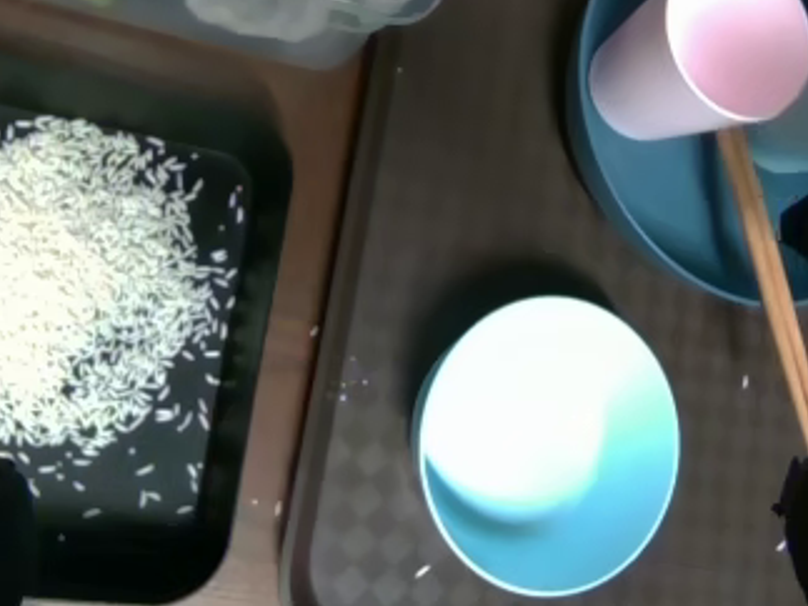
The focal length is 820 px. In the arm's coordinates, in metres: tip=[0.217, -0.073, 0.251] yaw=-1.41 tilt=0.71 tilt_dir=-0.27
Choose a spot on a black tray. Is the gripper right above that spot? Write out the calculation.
Black tray: at (233, 384)
Where the gripper would land: (188, 393)
Offset right in the image ≈ 0.019 m
Offset up in the image ≈ 0.003 m
Image right, in the arm's axes = (cos(yaw), sin(yaw)) = (cos(-1.41), sin(-1.41)) = (0.160, -0.987)
Image up, in the arm's axes = (-sin(yaw), cos(yaw)) = (0.987, 0.160)
Move = offset right · image right + offset up · image up = 0.019 · (0.160, -0.987) + 0.003 · (0.987, 0.160) = (0.006, -0.018) m
Goal = tip + move = (0.217, -0.073) + (0.006, -0.018) = (0.223, -0.091) m
Length of the move = √(0.006² + (-0.018)²) = 0.019 m
Lined up (within 0.02 m)? 0.019 < 0.02, so yes
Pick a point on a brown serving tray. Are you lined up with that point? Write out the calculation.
Brown serving tray: at (471, 58)
Where the gripper would land: (188, 393)
Offset right in the image ≈ 0.127 m
Offset up in the image ≈ 0.159 m
Image right, in the arm's axes = (cos(yaw), sin(yaw)) = (cos(-1.41), sin(-1.41)) = (0.160, -0.987)
Image up, in the arm's axes = (-sin(yaw), cos(yaw)) = (0.987, 0.160)
Move = offset right · image right + offset up · image up = 0.127 · (0.160, -0.987) + 0.159 · (0.987, 0.160) = (0.177, -0.100) m
Goal = tip + move = (0.217, -0.073) + (0.177, -0.100) = (0.394, -0.173) m
Length of the move = √(0.177² + (-0.100)²) = 0.203 m
Lined up (within 0.02 m)? 0.203 ≥ 0.02, so no
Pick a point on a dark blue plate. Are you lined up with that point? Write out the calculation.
Dark blue plate: at (661, 209)
Where the gripper would land: (188, 393)
Offset right in the image ≈ 0.230 m
Offset up in the image ≈ 0.090 m
Image right, in the arm's axes = (cos(yaw), sin(yaw)) = (cos(-1.41), sin(-1.41)) = (0.160, -0.987)
Image up, in the arm's axes = (-sin(yaw), cos(yaw)) = (0.987, 0.160)
Move = offset right · image right + offset up · image up = 0.230 · (0.160, -0.987) + 0.090 · (0.987, 0.160) = (0.126, -0.213) m
Goal = tip + move = (0.217, -0.073) + (0.126, -0.213) = (0.343, -0.286) m
Length of the move = √(0.126² + (-0.213)²) = 0.247 m
Lined up (within 0.02 m)? 0.247 ≥ 0.02, so no
